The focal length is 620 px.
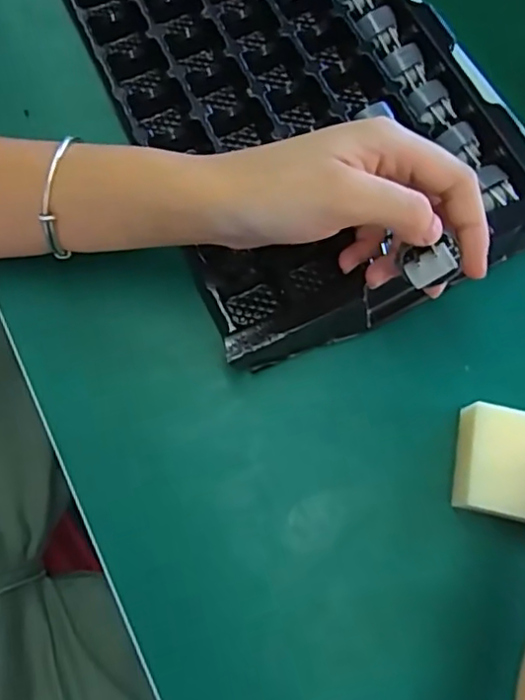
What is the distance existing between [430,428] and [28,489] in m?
0.299

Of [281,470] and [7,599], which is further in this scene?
[7,599]

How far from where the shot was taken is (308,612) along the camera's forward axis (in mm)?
317

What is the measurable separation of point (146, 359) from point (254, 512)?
98 millimetres

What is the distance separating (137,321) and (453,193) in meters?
0.178

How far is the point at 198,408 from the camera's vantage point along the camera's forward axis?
1.110 ft

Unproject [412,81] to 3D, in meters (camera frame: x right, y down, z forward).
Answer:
(0.093, -0.168, 0.369)

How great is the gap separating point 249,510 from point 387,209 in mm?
167

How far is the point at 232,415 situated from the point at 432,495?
110 millimetres

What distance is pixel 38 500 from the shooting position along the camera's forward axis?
0.471 m

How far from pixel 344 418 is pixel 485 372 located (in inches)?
3.23

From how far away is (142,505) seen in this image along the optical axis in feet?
1.070

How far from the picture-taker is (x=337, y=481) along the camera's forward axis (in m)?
0.331

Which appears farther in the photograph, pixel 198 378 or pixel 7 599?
pixel 7 599

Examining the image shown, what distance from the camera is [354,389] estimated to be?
340mm

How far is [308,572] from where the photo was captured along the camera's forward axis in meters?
0.321

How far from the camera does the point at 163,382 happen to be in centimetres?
34.0

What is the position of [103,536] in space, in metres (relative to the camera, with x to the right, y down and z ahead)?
(-0.080, 0.090, 0.320)

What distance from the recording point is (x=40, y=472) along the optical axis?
1.550ft

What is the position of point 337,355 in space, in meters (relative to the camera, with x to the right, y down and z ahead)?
(0.040, 0.001, 0.342)
